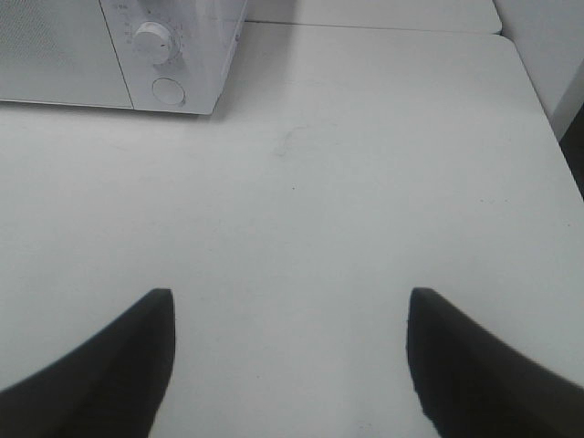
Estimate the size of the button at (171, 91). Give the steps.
True size ≈ 3.5 cm
Opposite edges: (152, 91), (183, 91)
Apparent size = 183 - 152 = 31 px
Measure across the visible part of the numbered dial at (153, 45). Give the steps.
True size ≈ 3.7 cm
Opposite edges: (145, 57), (167, 27)
Apparent size = √((167 - 145)² + (57 - 27)²) = 37 px
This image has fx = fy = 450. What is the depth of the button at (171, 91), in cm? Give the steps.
Distance from the camera = focal length · true size / apparent size = 450 · 3.5 / 31 = 50.8 cm
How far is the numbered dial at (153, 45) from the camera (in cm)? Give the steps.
Distance from the camera = focal length · true size / apparent size = 450 · 3.7 / 37 = 45.0 cm
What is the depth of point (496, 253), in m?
0.418
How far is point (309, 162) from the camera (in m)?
0.494
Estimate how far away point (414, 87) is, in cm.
58.3
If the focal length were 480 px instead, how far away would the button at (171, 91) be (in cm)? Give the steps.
Distance from the camera = focal length · true size / apparent size = 480 · 3.5 / 31 = 54.2 cm
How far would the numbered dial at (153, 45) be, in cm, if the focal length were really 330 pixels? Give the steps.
Distance from the camera = focal length · true size / apparent size = 330 · 3.7 / 37 = 33.0 cm
